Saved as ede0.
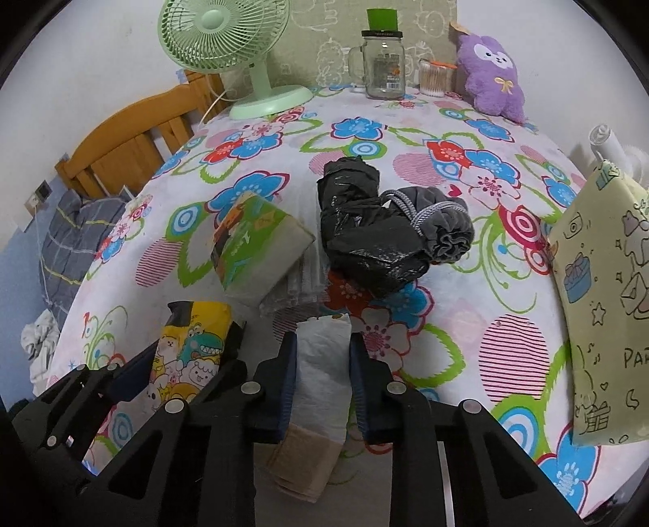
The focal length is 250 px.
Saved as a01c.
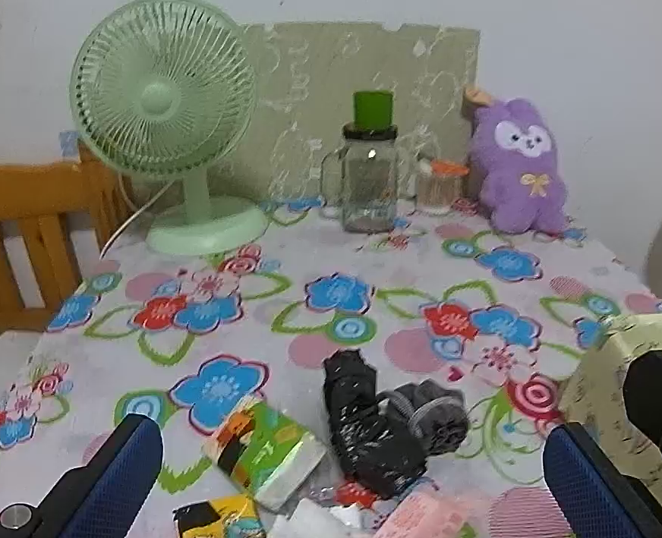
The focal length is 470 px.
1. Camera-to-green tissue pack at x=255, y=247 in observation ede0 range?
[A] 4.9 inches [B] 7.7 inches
A
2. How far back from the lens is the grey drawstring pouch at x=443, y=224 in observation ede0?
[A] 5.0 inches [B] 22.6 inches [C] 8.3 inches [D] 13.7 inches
A
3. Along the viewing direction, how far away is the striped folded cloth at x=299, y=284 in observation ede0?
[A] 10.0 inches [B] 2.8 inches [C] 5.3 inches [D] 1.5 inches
C
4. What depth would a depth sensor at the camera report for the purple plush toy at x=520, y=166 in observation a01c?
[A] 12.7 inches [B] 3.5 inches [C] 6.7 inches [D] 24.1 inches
D
